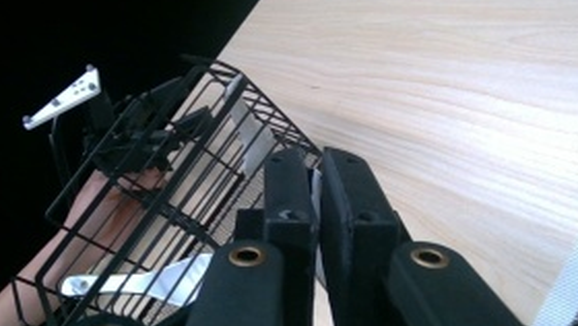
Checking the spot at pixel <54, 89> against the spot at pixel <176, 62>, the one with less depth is the spot at pixel <54, 89>.
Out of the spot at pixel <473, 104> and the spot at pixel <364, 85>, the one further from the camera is the spot at pixel <364, 85>.
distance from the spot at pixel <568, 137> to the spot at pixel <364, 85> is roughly eighteen centimetres
